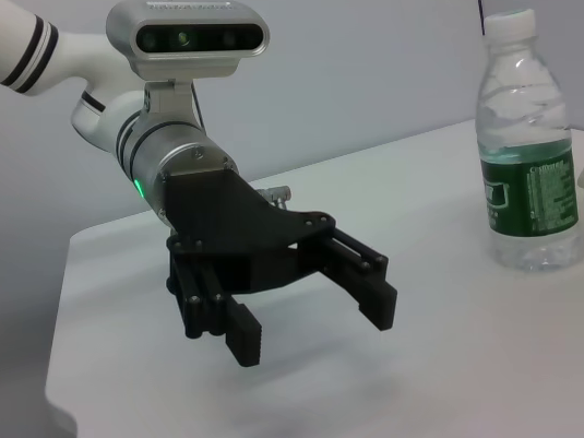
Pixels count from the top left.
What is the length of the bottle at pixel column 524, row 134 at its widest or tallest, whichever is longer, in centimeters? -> close to 17.8 centimeters
